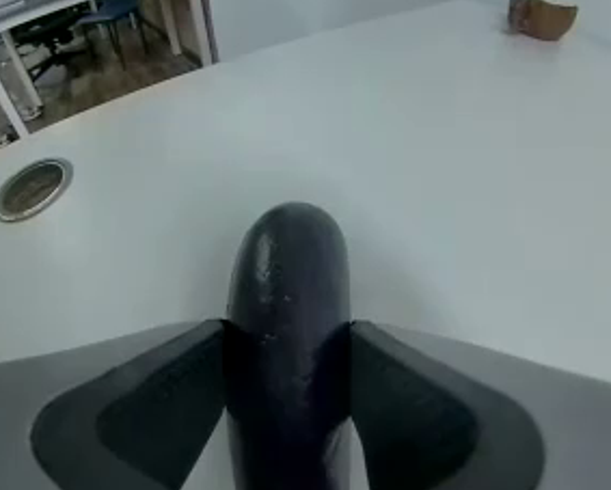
what is distance between the point at (247, 178) and the point at (463, 29)
Give it in centimetres. Round it. Answer in JSON.
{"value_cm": 41}
Hey, which is nearer the camera, the dark purple eggplant or the point at (85, 93)? Answer in JSON.
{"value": "dark purple eggplant"}
At which pixel can you see a desk, and how far away, in centimetres? Answer in JSON.
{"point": [59, 3], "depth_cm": 100}
Find the distance between the point at (106, 262) and the camera. Give it in centimetres. Round it. Answer in JSON.
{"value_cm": 17}
